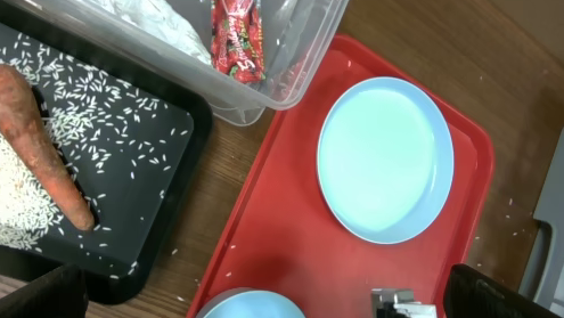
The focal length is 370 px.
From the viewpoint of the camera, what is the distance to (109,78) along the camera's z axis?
1.058ft

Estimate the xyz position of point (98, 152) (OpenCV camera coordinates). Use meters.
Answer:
(-0.162, -0.006, 0.318)

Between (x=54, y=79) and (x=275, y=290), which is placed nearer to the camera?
(x=54, y=79)

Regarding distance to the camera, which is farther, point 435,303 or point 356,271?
point 435,303

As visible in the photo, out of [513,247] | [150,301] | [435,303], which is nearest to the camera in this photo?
[150,301]

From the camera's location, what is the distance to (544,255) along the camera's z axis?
0.520 m

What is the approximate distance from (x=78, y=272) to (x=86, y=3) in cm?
20.2

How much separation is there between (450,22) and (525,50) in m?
0.146

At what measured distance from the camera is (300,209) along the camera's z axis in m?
0.395

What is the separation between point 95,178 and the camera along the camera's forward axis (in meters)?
0.317

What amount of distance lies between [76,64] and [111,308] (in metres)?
0.217

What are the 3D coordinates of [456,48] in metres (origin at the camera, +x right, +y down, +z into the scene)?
(0.228, -0.145, 0.489)

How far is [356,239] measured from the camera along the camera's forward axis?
0.421m

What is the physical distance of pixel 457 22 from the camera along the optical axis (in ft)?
1.609

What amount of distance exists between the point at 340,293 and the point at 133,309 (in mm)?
215

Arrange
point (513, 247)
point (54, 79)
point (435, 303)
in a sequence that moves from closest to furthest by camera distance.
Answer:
point (54, 79)
point (435, 303)
point (513, 247)

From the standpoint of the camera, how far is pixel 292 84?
288 millimetres

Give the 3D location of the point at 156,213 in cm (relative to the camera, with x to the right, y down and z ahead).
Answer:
(-11.6, 5.0, 33.7)

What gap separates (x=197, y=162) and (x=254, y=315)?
164 millimetres

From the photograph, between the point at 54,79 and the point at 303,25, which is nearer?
the point at 54,79

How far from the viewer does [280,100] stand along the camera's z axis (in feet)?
0.942

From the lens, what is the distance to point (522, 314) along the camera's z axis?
0.230 ft

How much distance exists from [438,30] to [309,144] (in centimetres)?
24.0
